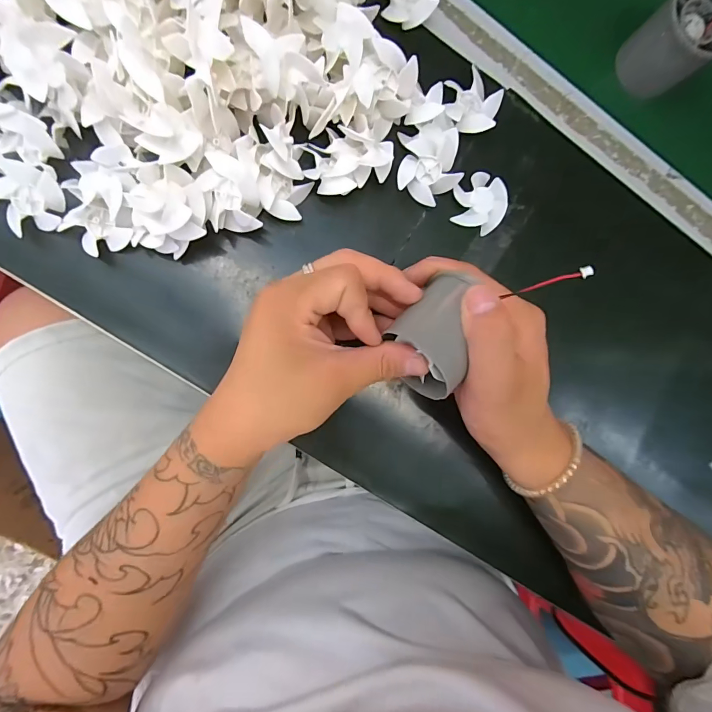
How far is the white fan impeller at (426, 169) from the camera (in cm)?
27.4
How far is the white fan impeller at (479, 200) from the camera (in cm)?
28.2
